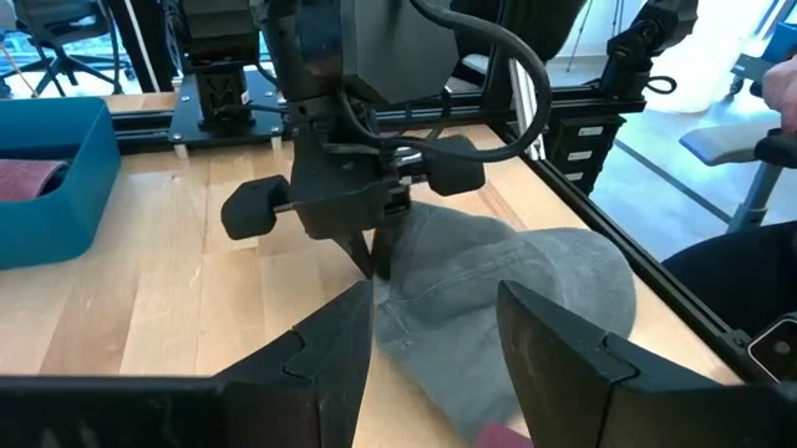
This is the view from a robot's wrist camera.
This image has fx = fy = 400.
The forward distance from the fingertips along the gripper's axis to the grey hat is 13.2 cm.
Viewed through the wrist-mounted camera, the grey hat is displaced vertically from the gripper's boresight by 9.8 cm down.
